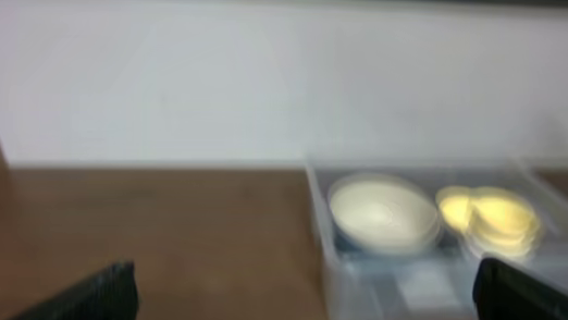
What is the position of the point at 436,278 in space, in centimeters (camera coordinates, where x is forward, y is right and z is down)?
(42.3, 18.5, 14.3)

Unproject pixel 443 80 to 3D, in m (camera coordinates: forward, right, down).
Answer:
(0.747, 0.346, -0.174)

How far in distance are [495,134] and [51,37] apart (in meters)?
0.968

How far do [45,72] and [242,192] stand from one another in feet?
1.453

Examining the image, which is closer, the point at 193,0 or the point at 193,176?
the point at 193,0

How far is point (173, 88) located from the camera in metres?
0.718

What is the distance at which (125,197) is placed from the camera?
27.86 inches

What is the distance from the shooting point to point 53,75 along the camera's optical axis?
0.691 m

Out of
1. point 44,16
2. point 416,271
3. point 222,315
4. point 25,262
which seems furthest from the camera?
point 44,16

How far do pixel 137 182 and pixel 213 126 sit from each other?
0.197 meters

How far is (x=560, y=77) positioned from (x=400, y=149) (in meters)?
0.393

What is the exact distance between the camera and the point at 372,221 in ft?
1.956

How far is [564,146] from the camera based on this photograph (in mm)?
860

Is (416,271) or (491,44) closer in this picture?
(416,271)

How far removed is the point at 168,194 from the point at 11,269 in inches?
10.50

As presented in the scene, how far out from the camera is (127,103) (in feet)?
2.391

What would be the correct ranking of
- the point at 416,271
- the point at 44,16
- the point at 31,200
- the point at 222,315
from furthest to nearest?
the point at 31,200 > the point at 44,16 > the point at 222,315 > the point at 416,271

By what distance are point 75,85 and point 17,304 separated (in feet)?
1.325

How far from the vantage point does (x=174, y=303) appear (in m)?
0.501

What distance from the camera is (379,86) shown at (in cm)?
74.4

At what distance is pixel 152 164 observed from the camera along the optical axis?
802 mm

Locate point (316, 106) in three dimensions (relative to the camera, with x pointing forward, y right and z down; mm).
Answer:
(758, 69, -116)
